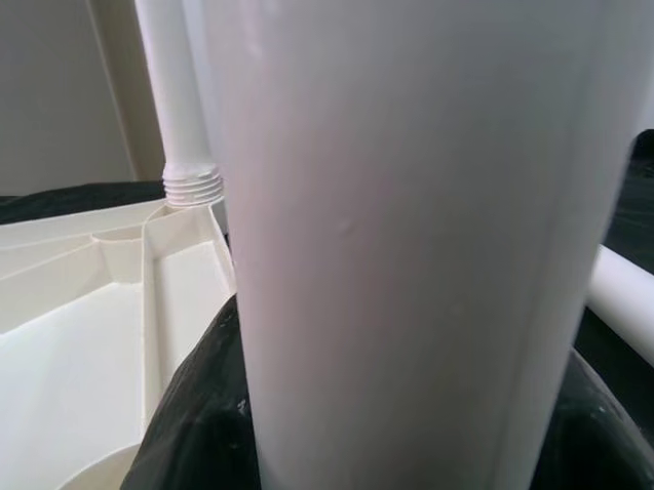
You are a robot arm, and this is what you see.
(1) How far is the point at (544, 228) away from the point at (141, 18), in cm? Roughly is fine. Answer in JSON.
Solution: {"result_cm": 33}
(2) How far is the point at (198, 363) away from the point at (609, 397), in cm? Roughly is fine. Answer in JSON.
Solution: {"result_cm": 6}
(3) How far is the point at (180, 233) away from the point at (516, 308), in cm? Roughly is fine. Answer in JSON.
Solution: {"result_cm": 30}
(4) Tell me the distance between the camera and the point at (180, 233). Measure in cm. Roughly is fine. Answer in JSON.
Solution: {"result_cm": 32}
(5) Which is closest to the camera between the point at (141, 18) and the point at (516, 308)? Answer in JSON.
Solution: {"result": "point at (516, 308)"}
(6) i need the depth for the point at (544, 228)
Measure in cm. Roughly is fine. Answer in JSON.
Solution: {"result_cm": 5}
